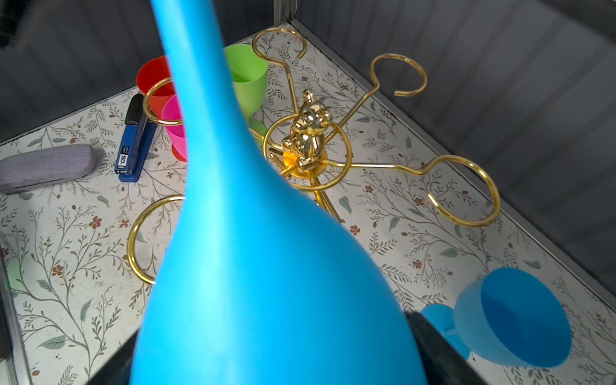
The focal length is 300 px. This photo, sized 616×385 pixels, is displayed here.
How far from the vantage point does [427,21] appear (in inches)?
20.40

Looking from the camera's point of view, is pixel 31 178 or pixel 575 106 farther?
pixel 31 178

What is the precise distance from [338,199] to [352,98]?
241 millimetres

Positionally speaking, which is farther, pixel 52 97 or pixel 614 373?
pixel 52 97

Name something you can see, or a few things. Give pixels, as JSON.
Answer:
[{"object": "gold wine glass rack", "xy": [307, 140]}]

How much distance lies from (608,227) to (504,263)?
5.90 inches

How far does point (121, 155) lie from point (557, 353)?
0.615 metres

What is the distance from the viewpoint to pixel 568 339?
0.313 meters

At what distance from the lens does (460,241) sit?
52.6 centimetres

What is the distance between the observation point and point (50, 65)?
0.517 m

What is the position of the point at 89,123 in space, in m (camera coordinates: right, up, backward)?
(-0.434, 0.128, -0.549)

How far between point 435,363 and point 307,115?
0.484 feet

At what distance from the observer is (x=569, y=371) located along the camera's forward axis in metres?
0.459

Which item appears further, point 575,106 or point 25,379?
point 575,106

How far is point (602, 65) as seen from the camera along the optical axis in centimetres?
38.1

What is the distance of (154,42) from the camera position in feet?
2.024

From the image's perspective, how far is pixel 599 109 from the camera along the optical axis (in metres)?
0.409

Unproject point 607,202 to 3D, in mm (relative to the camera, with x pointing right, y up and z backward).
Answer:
(433, -10, -465)
